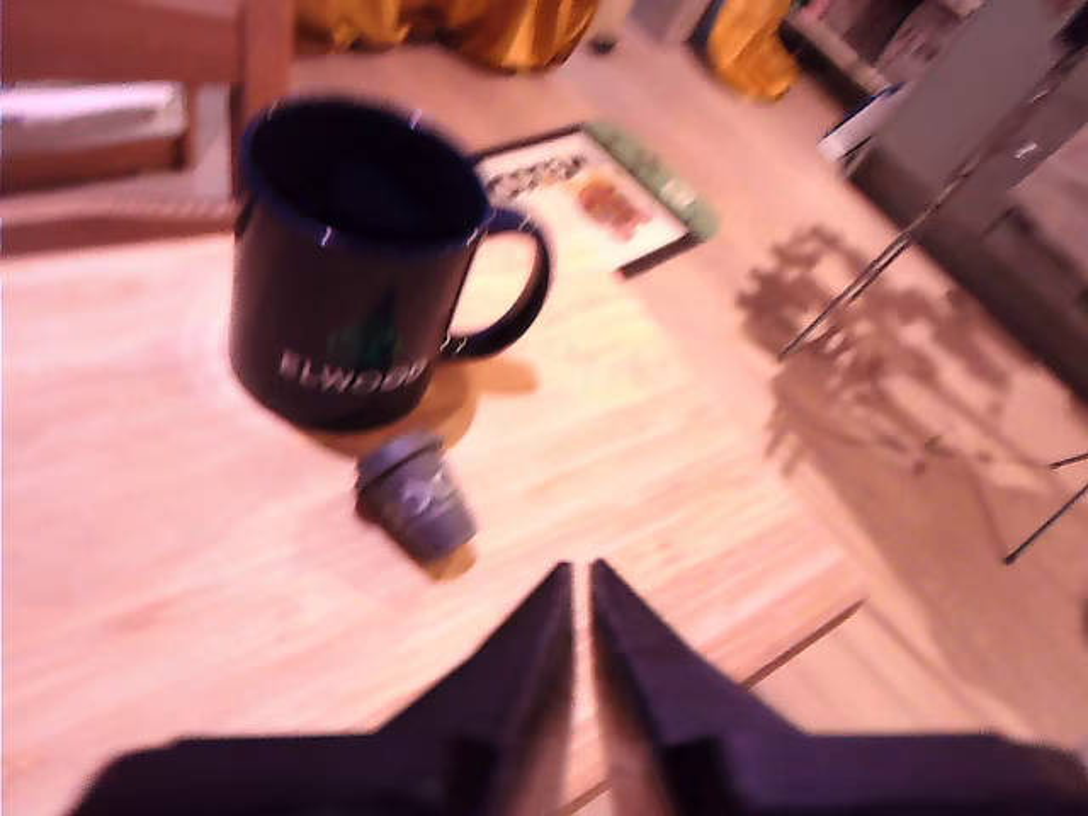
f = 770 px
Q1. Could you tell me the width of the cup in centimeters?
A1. 11.7

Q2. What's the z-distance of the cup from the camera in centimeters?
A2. 22.9

